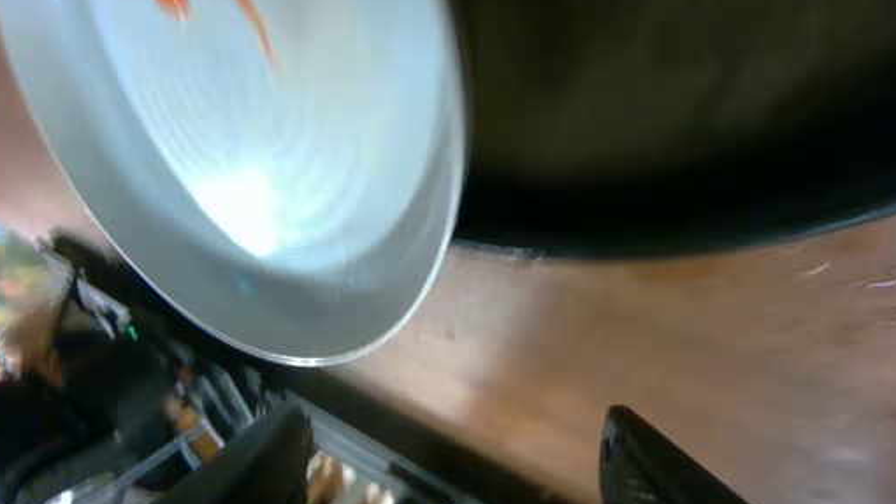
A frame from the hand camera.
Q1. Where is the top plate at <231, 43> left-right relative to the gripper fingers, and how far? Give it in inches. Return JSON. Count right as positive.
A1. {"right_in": -3.0}

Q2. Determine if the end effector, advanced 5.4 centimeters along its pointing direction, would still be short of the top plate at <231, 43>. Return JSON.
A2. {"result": true}

